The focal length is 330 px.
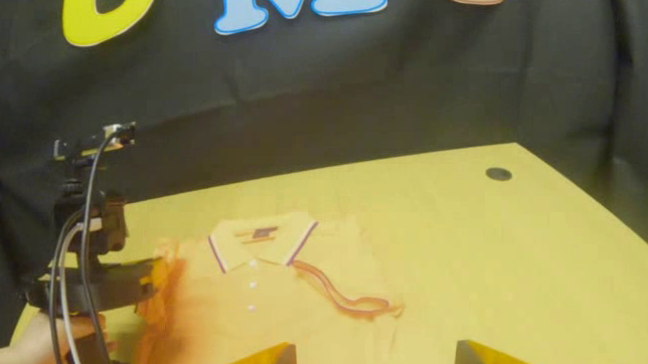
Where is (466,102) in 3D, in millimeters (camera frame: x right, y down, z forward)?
(300, -201, 624)

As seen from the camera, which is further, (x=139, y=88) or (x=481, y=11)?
(x=139, y=88)

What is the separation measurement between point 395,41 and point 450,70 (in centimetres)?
13.3

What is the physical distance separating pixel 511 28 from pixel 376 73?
326 millimetres

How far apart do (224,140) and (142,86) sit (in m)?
0.24

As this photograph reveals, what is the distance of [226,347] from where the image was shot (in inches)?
11.91

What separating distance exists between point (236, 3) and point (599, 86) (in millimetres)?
866

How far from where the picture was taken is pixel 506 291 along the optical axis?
1.033 feet

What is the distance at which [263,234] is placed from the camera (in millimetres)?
474

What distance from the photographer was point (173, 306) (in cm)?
36.0

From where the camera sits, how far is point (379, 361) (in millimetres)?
267

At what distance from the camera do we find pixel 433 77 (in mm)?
602

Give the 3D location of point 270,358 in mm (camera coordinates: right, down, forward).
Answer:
(-28, 89, 124)

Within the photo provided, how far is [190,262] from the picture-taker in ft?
1.43

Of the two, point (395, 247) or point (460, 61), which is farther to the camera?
point (460, 61)

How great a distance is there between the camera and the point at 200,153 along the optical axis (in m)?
0.66

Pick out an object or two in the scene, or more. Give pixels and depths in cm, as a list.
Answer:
- shirt [291,315]: 33.7 cm

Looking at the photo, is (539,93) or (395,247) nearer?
(395,247)
